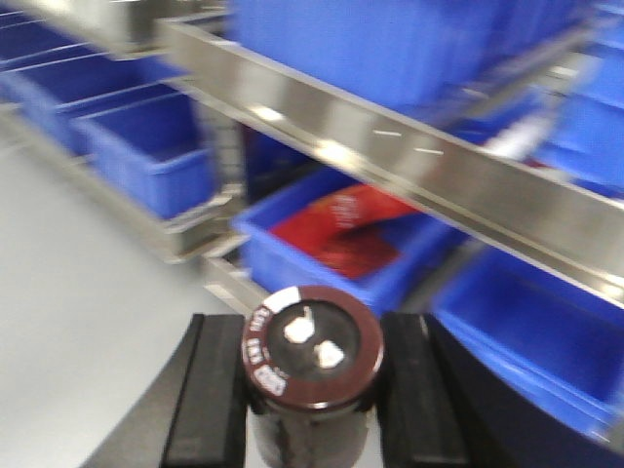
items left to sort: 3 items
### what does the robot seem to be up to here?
holding or moving a small item near storage bins

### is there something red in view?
yes, there is

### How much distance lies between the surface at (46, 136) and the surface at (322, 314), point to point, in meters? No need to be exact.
1.6 m

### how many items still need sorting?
3 items

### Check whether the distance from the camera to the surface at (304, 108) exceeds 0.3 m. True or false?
true

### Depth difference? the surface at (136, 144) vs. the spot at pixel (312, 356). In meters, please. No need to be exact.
1.3 m

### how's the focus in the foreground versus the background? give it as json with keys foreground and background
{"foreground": "fairly sharp", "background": "blurry"}

